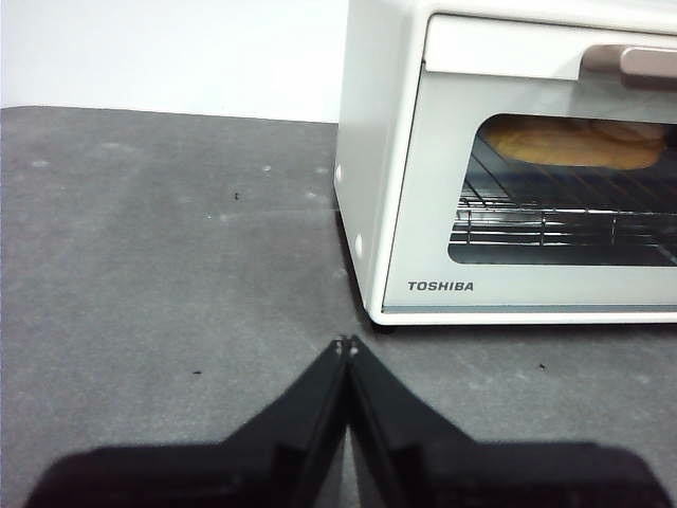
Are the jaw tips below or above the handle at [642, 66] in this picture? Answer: In the picture, the jaw tips are below the handle at [642, 66].
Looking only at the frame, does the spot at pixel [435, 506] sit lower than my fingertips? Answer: Yes.
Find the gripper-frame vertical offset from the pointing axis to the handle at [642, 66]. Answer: Move 3 in up.
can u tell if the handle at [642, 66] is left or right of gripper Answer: Easy: right.
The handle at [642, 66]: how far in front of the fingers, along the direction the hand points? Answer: Around 5 in to go.
